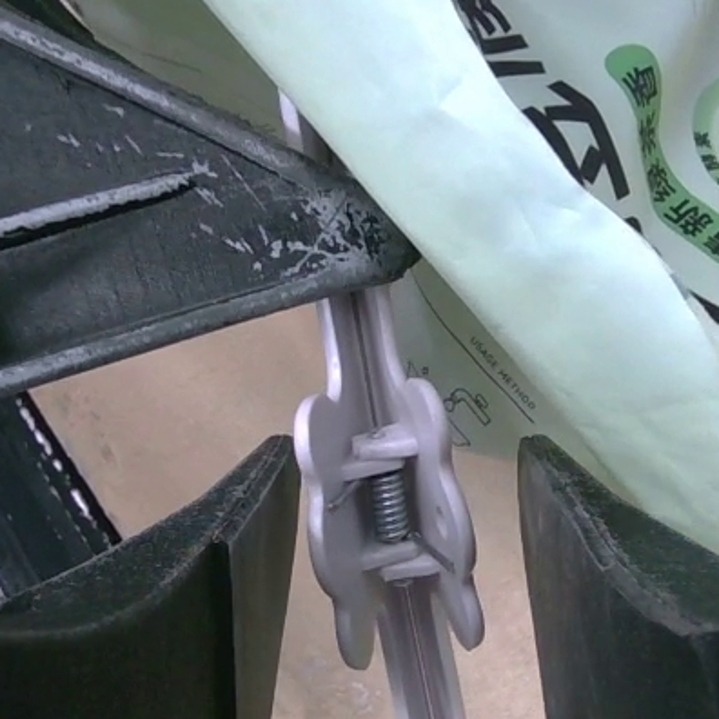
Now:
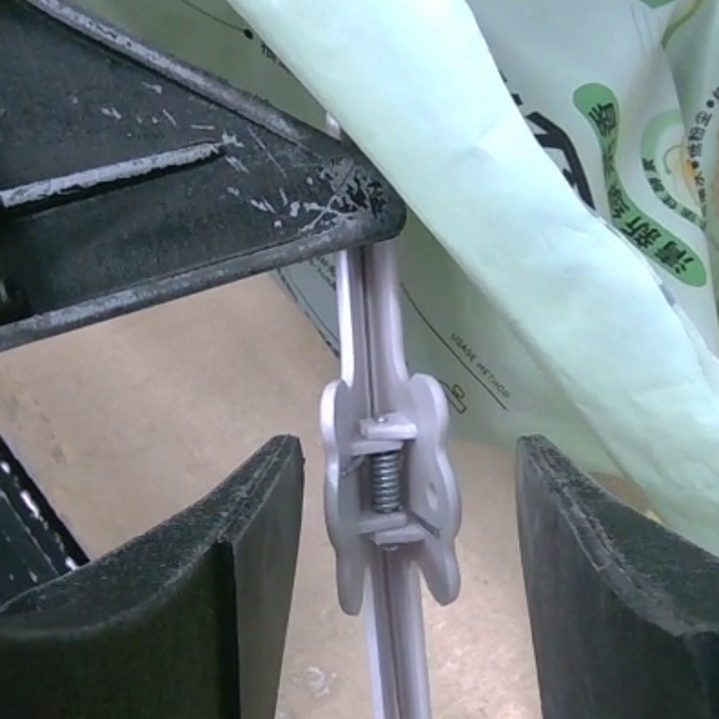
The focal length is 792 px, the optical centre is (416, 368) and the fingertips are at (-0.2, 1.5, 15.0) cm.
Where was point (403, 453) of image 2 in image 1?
[406, 473]
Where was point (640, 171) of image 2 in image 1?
[690, 147]
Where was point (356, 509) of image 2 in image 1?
[357, 541]
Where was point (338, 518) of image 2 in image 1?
[325, 556]
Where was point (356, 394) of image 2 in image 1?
[348, 407]
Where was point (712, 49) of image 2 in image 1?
out of view
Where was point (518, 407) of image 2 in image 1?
[543, 420]
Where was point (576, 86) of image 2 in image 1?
[609, 49]
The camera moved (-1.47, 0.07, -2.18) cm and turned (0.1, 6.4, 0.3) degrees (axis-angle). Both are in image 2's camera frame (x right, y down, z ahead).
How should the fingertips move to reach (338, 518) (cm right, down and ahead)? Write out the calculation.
Same point in image 1: (325, 556)
Lens distortion: small
With the camera's turn undone = (325, 556) rotated by (-0.1, -6.4, -0.3) degrees = (235, 562)
Shift in x = 235 - 338 = -103 px
Pixels from centre = 235 - 416 = -181 px
Depth = (focal length × move right - pixels from centre × move ahead) / shift = (792 × (-1.47) - (-181) × (-2.18)) / (-103) = (-1164.24 - 394.58) / (-103) = -1558.82 / (-103) = 15.1 cm
Right of the camera = (x - centre x) × depth / focal length = (338 - 416) × 15.1 / 792 = -1.5 cm
Down from the camera = (y - centre y) × depth / focal length = (518 - 368) × 15.1 / 792 = 2.9 cm
From the fingertips = (right, down, depth) - fingertips = (-1.5, 2.9, 15.1) - (-0.2, 1.5, 15.0) = (-1.3, 1.4, 0.1) cm
Is that point where the fingertips would close? yes
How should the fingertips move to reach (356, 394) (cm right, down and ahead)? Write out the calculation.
Same point in image 1: (348, 407)
Lens distortion: small
With the camera's turn undone = (348, 407) rotated by (-0.1, -6.4, -0.3) degrees = (258, 410)
Shift in x = 258 - 356 = -98 px
Pixels from centre = 258 - 416 = -158 px
Depth = (focal length × move right - pixels from centre × move ahead) / shift = (792 × (-1.47) - (-158) × (-2.18)) / (-98) = (-1164.24 - 344.44) / (-98) = -1508.68 / (-98) = 15.4 cm
Right of the camera = (x - centre x) × depth / focal length = (356 - 416) × 15.4 / 792 = -1.2 cm
Down from the camera = (y - centre y) × depth / focal length = (394 - 368) × 15.4 / 792 = 0.5 cm
From the fingertips = (right, down, depth) - fingertips = (-1.2, 0.5, 15.4) - (-0.2, 1.5, 15.0) = (-1.0, -1.0, 0.4) cm
Is that point where the fingertips would close? maybe
